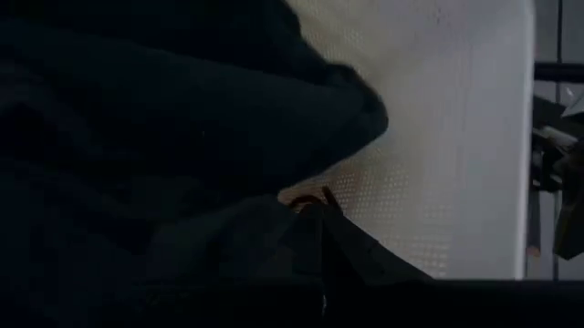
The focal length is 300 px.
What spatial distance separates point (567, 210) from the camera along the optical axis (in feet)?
0.805

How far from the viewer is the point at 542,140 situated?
26.7cm

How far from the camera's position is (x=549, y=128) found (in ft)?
0.781

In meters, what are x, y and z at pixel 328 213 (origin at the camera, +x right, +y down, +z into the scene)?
(0.011, 0.015, 0.094)

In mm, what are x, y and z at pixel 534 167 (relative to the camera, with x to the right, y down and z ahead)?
(236, 1, 287)

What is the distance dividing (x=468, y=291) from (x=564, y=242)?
11.63 inches

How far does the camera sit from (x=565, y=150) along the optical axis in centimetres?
25.0

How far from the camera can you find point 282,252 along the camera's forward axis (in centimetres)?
6.8

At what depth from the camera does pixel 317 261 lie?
65 mm

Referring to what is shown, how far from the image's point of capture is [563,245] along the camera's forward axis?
0.244m

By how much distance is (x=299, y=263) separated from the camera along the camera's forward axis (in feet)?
0.208

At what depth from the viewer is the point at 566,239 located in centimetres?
24.2

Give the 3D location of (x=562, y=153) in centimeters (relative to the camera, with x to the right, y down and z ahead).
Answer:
(23.4, -1.1, 25.4)

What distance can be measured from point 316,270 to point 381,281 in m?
0.013
